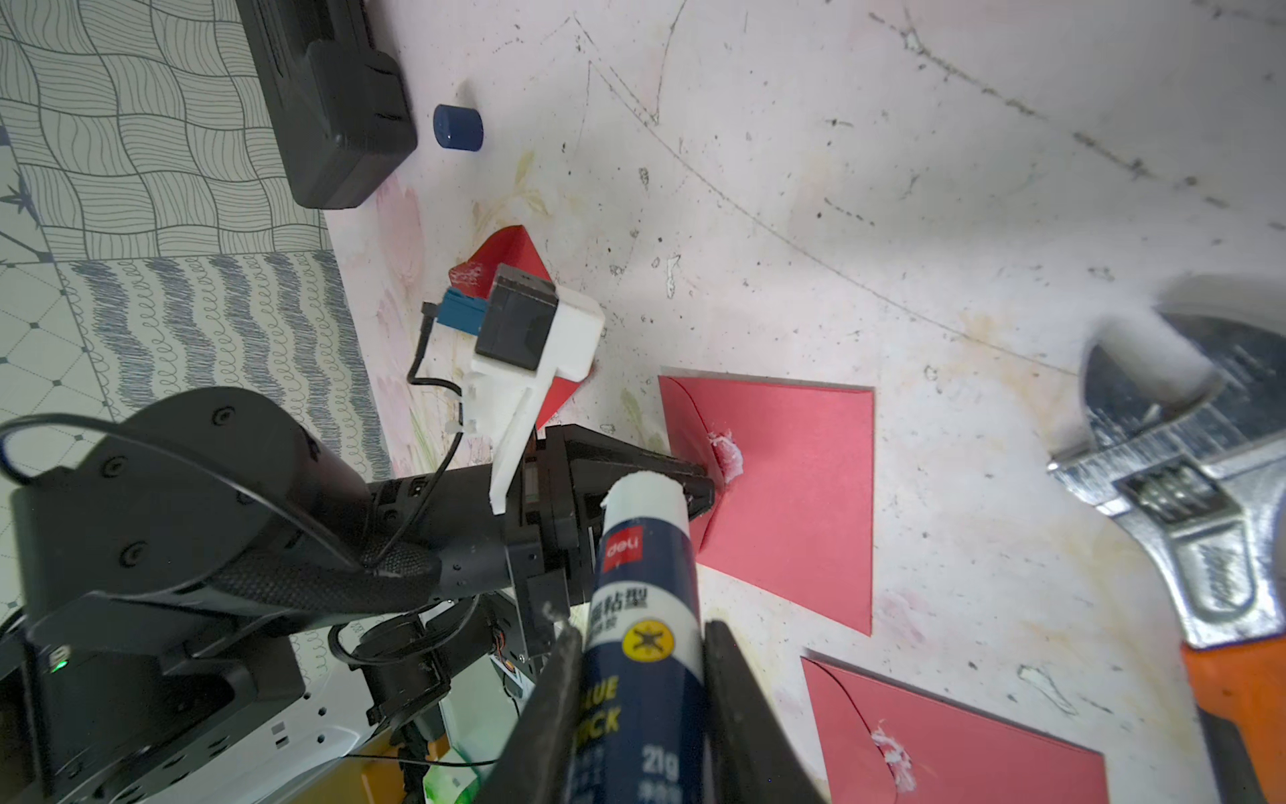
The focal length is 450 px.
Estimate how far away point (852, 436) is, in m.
0.190
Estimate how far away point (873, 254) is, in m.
0.168
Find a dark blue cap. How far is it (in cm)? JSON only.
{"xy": [457, 124], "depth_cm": 30.5}
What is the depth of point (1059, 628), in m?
0.157
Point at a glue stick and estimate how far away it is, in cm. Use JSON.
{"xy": [640, 727], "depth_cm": 6.8}
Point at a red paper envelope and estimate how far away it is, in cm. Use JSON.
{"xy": [908, 749], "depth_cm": 20.7}
